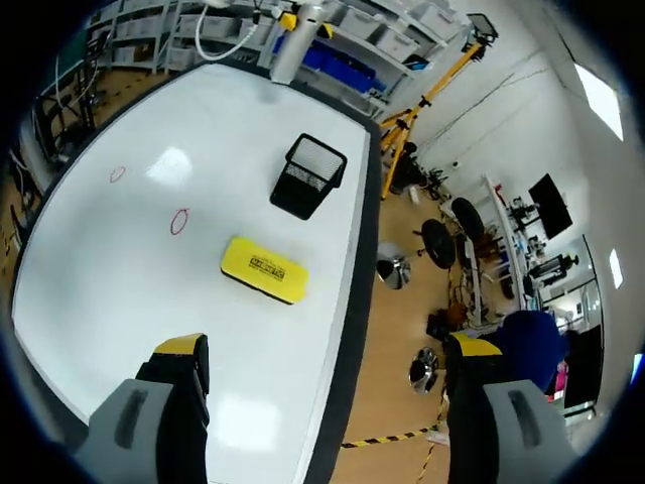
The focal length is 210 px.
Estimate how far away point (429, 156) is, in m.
2.346
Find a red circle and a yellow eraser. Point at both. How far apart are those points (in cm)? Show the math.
Red circle: at (179, 219), depth ~ 24.3 cm
Yellow eraser: at (265, 271), depth ~ 25.0 cm
Offset in the image plane ~ 14.7 cm
Depth offset = 25.0 - 24.3 = 0.7 cm
Total distance = sqrt(offset in the image plane**2 + depth offset**2) = sqrt(14.7**2 + 0.7**2) = 14.7 cm
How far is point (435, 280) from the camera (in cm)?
174.8
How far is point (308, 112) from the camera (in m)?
0.489
